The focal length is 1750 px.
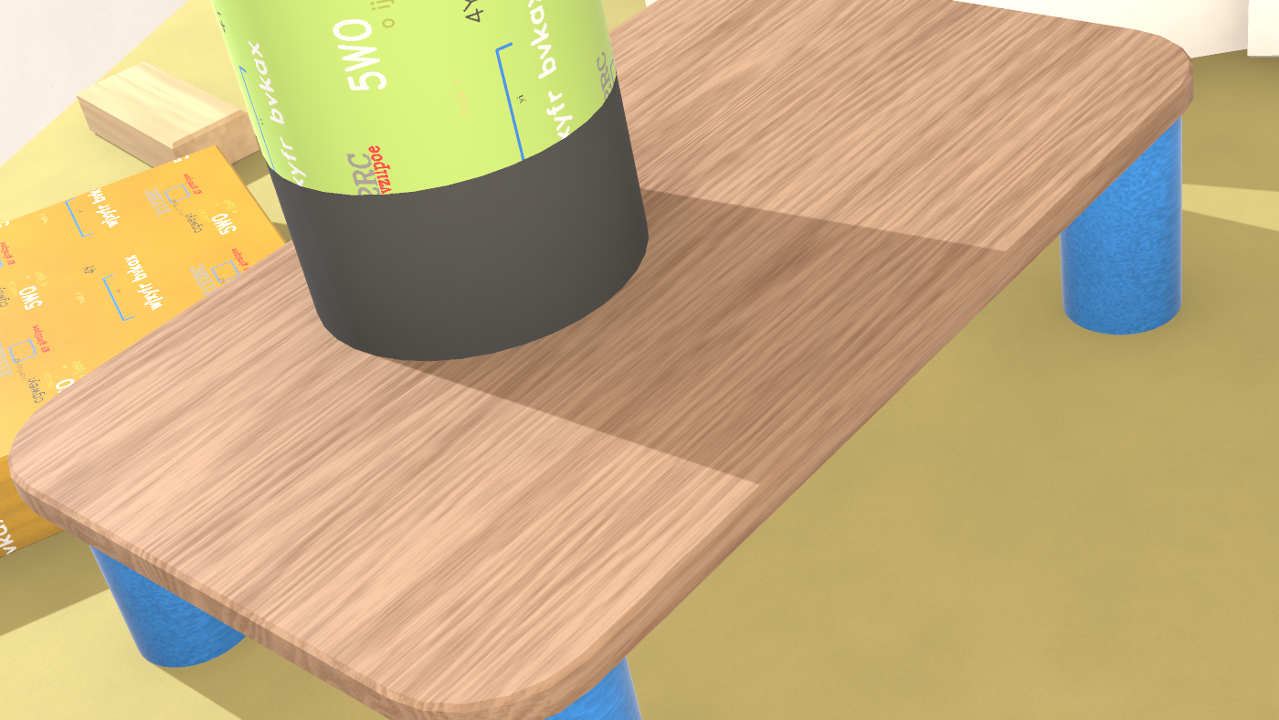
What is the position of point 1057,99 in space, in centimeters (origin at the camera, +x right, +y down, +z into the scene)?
(9.7, -6.0, 40.5)

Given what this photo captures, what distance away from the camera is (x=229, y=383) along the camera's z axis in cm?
36.8

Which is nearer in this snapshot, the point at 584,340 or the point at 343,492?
the point at 343,492

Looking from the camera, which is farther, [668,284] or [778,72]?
[778,72]

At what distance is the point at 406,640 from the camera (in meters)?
0.294

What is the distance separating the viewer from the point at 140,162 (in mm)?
613

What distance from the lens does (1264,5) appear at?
518 millimetres

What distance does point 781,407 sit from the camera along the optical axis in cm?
32.8

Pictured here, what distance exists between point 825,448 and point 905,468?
0.288 ft

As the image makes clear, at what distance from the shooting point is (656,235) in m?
0.387

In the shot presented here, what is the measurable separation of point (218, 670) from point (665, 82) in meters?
0.182

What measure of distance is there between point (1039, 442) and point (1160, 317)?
2.11 inches

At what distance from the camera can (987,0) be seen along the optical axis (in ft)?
1.734

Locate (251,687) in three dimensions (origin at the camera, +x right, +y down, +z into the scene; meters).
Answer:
(-0.085, 0.072, 0.384)

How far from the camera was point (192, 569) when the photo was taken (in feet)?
1.048

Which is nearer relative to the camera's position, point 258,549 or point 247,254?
point 258,549

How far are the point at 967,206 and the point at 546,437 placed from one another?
0.354 feet
